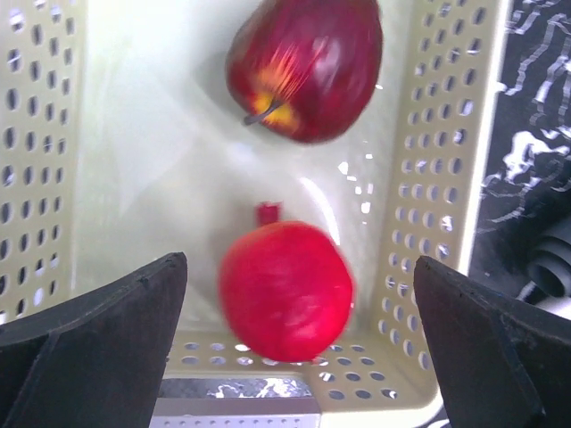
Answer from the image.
Less than 300 mm from the camera: is that where the perforated basket near (31, 178) is?
a) No
b) Yes
b) Yes
I want to know how far pixel (544, 358) is from the perforated basket near (31, 178).
a) 196 mm
b) 59 mm
c) 108 mm
a) 196 mm
Compute the depth of pixel (27, 77) in camera coordinates.
a) 161 mm
b) 77 mm
a) 161 mm
Is pixel (84, 65) nearer the camera than pixel (58, 50) is?
a) Yes
b) No
b) No
How far is pixel (310, 185) from where the picture was taken?
a) 171 mm
b) 246 mm
b) 246 mm
Less than 40 mm between the lens and pixel (544, 358)?
a) Yes
b) No
b) No
pixel (497, 282) further than 600 mm from cam
a) Yes
b) No
b) No
